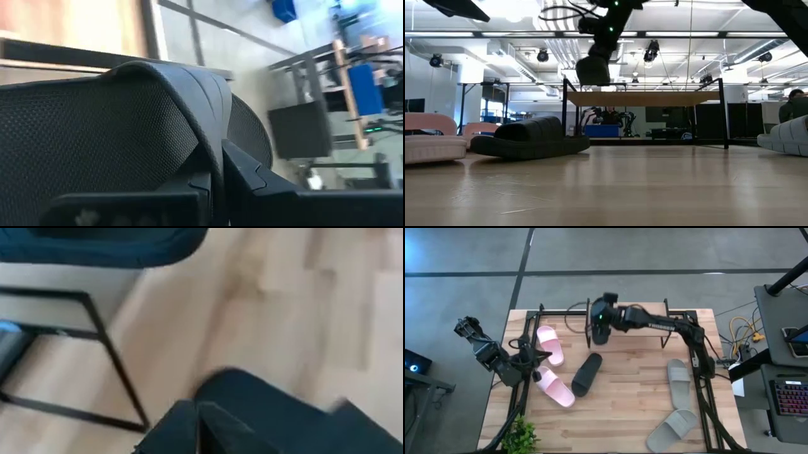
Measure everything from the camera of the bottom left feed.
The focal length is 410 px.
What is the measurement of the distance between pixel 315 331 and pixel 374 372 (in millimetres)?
76

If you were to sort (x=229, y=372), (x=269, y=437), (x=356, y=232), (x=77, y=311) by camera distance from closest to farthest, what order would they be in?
(x=77, y=311) → (x=269, y=437) → (x=229, y=372) → (x=356, y=232)

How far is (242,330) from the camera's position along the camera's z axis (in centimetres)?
48.6

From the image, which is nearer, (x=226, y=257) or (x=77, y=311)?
(x=77, y=311)

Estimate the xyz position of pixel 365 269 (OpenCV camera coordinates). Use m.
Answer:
(0.197, -0.087, 0.525)

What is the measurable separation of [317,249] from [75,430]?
38.7cm

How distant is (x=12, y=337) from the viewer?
1.684 ft

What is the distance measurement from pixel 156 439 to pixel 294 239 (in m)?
0.556

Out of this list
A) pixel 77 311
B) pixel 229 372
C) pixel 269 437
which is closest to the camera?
pixel 77 311

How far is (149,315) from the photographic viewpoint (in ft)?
1.739

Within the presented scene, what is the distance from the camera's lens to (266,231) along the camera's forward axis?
618 millimetres

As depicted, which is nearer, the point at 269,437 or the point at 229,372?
the point at 269,437

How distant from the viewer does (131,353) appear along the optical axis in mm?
487

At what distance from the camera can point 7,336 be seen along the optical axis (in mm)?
516

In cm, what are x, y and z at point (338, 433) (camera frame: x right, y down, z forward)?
(10.3, 7.0, 32.3)

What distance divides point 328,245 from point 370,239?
52 mm

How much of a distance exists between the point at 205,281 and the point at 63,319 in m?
0.286

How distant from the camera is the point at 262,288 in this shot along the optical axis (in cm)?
53.1

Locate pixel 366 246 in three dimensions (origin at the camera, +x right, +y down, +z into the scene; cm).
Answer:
(21.1, -12.2, 55.5)

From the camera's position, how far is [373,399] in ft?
1.308

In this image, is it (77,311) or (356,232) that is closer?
(77,311)

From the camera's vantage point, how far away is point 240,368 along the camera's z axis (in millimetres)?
446
